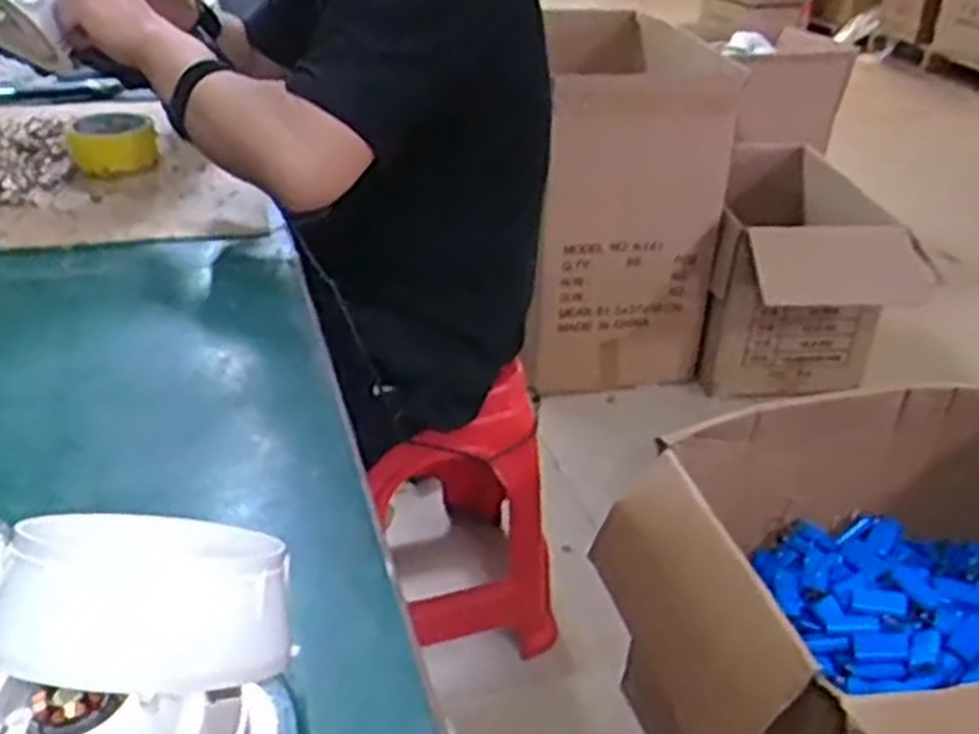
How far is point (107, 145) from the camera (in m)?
1.004
